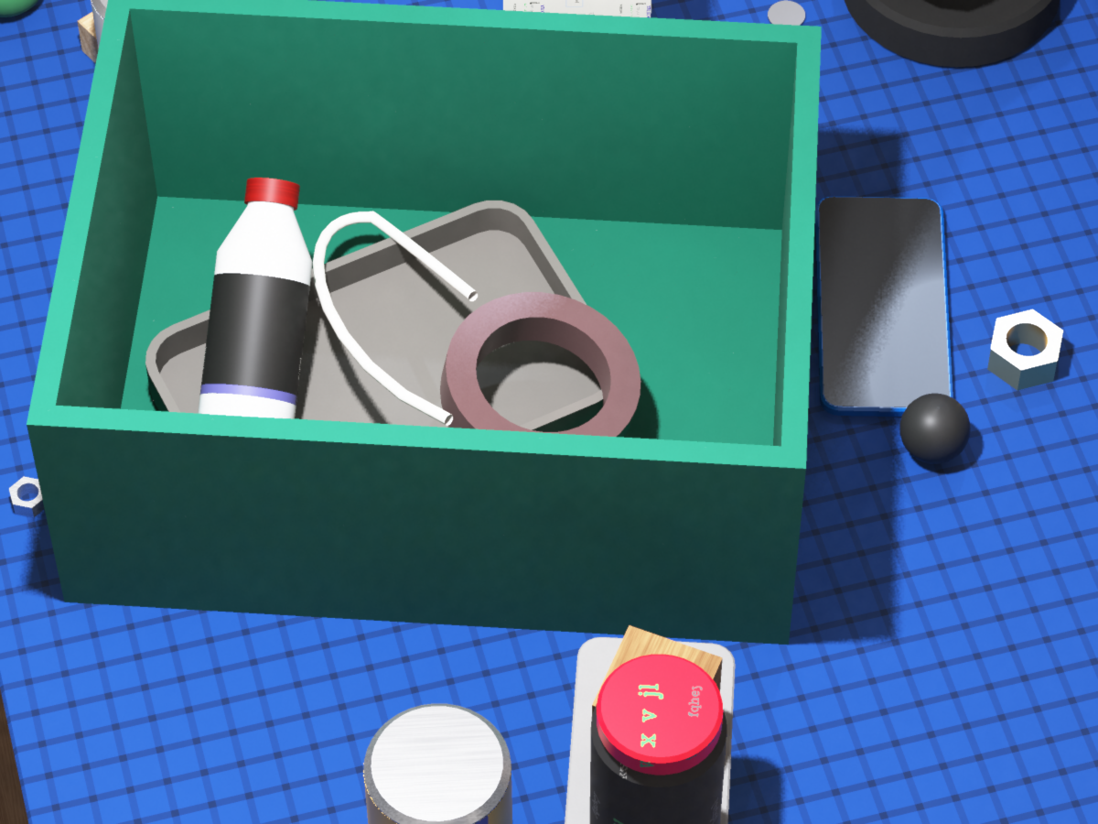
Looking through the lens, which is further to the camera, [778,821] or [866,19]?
[866,19]

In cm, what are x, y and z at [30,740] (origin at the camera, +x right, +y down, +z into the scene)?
(-27.9, 17.7, 189.8)

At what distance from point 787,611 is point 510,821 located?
0.210 m

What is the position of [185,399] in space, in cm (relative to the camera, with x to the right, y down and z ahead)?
(-20.7, -0.7, 200.9)

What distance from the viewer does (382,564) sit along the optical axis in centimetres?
189.4

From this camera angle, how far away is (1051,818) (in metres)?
1.868

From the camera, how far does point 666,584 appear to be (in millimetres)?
1890

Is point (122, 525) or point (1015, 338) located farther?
point (1015, 338)

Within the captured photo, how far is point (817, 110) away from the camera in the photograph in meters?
1.931

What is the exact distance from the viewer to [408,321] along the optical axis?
6.692ft

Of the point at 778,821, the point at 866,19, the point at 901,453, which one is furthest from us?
the point at 866,19

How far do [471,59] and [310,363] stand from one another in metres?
0.197

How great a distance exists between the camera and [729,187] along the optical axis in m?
2.066

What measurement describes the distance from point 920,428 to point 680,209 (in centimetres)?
21.5

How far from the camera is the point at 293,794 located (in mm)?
1878

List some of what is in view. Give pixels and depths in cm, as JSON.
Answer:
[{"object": "ball", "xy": [934, 428], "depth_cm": 197.1}, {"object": "coin", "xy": [786, 13], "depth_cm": 219.6}]

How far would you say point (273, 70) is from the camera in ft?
6.595

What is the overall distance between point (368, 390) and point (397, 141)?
0.152 metres
